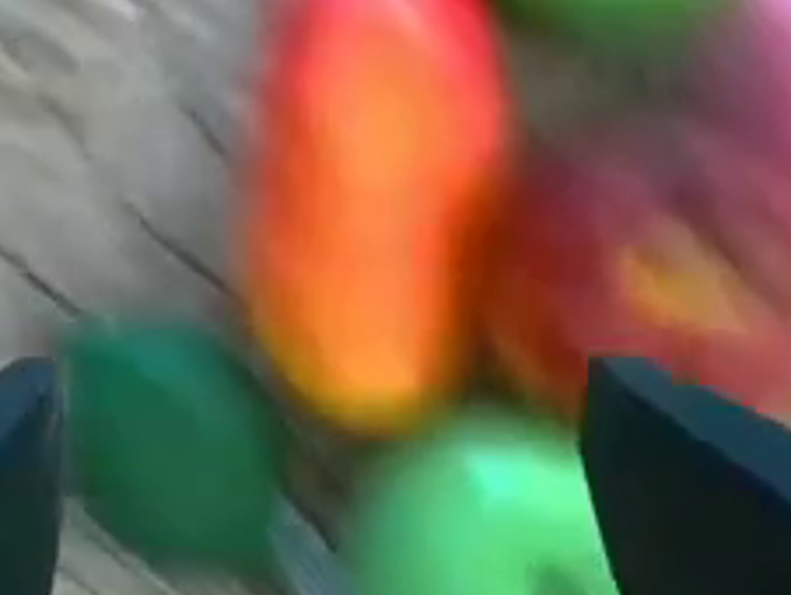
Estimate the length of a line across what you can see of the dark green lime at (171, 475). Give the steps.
Real size ≈ 5.9 cm
Edges: (171, 320), (171, 565)
Size in the image = 565 − 320 = 245 px
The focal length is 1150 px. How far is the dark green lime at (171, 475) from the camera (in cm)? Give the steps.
Distance from the camera = focal length × real size / size in the image = 1150 × 5.9 / 245 = 27.7 cm
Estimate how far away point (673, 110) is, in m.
0.26
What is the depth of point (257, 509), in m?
0.27
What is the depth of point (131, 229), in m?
0.30
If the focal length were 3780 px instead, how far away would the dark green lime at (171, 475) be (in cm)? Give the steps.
Distance from the camera = focal length × real size / size in the image = 3780 × 5.9 / 245 = 91.0 cm
